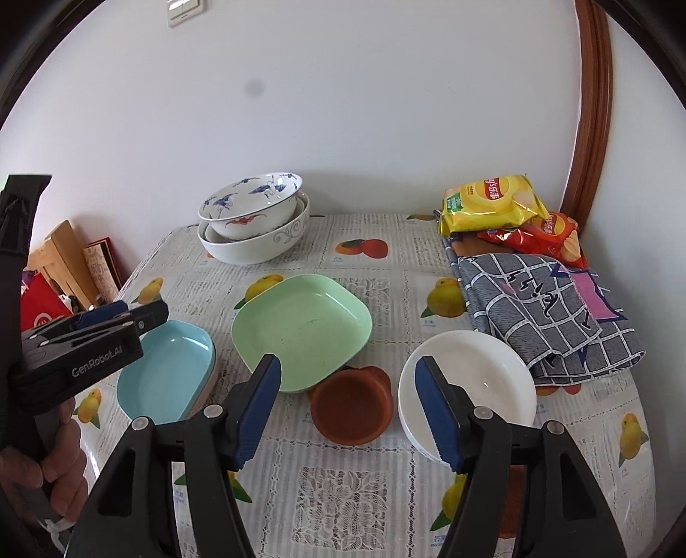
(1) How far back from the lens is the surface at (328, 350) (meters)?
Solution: 0.291 meters
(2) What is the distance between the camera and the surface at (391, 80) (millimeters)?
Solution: 346 millimeters
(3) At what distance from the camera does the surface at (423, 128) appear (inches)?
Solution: 15.8 inches
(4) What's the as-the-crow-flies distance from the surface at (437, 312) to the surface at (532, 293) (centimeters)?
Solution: 13.2 centimeters
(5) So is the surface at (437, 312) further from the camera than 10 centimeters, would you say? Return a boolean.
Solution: True
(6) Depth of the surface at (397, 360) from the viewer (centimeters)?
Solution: 27.7 centimeters
